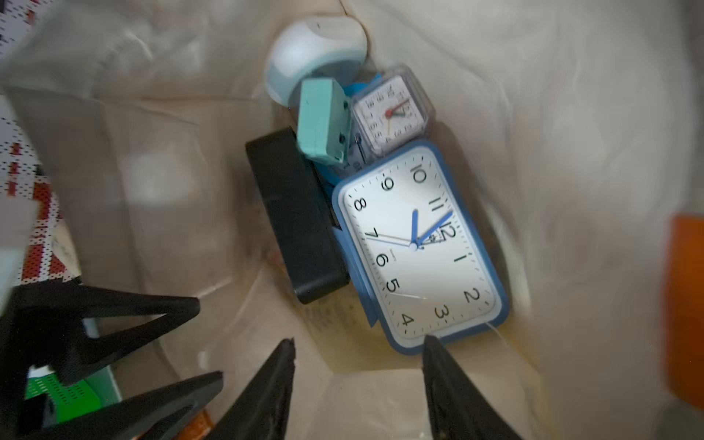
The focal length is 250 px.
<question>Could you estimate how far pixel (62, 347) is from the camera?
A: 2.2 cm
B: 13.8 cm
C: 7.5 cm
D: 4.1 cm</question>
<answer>B</answer>
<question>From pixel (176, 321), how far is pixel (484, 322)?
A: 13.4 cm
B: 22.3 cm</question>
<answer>B</answer>
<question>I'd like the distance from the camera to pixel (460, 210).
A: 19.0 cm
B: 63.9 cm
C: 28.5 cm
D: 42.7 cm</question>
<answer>A</answer>
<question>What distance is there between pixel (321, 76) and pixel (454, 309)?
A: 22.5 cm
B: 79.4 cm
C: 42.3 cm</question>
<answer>A</answer>
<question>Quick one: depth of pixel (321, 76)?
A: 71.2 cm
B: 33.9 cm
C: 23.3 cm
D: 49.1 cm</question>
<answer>C</answer>
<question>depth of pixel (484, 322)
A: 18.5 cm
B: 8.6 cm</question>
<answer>A</answer>
